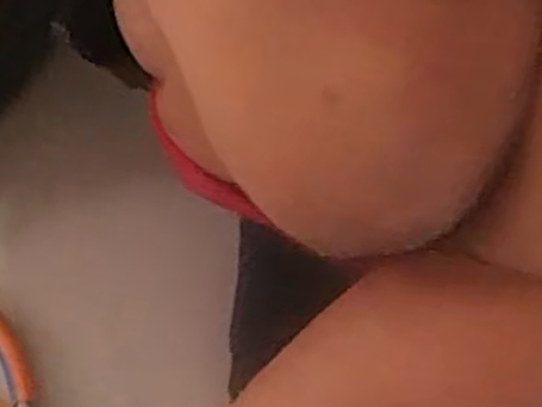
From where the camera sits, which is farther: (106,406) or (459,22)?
(106,406)

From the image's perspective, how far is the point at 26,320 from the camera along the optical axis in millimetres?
605

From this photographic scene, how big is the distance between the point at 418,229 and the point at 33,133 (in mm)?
458

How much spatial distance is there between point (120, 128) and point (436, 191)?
470 mm

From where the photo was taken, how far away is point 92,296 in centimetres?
62.8

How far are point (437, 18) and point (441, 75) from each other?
0.014 m

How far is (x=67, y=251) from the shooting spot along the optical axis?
25.27 inches

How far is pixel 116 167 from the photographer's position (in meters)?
0.681

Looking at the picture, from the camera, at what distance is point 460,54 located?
23.3 centimetres

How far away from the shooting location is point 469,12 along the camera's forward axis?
23.1 cm

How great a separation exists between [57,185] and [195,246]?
0.360ft

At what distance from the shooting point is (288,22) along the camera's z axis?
228 mm

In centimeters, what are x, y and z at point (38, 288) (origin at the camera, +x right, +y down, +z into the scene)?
(-16.0, 5.8, 62.1)

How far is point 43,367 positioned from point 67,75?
0.225 m

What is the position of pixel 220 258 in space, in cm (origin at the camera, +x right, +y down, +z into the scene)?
(-3.7, 4.0, 66.4)

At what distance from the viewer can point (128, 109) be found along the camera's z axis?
2.297ft

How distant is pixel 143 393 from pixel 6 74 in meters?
0.256

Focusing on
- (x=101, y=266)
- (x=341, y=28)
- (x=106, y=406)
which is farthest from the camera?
(x=101, y=266)

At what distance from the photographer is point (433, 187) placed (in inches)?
9.92

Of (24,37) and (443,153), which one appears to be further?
(24,37)

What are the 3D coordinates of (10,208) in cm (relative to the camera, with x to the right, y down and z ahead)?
(-18.5, 0.3, 64.1)

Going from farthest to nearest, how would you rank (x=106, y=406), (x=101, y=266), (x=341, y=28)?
(x=101, y=266) > (x=106, y=406) > (x=341, y=28)
